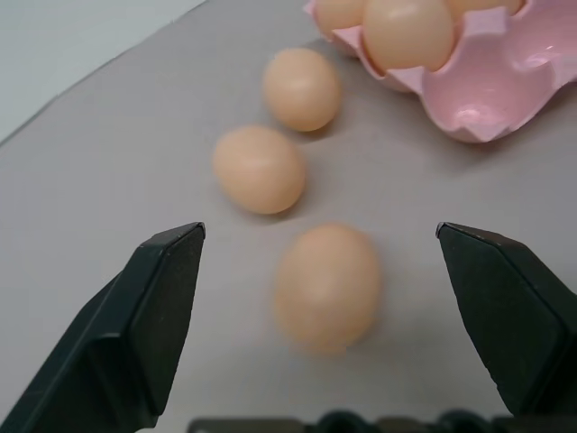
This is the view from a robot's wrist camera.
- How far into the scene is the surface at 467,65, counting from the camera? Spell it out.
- Seventeen centimetres
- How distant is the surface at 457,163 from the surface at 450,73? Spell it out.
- Four centimetres
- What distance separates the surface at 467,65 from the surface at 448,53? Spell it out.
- One centimetre
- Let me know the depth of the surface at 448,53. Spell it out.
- Seventeen centimetres
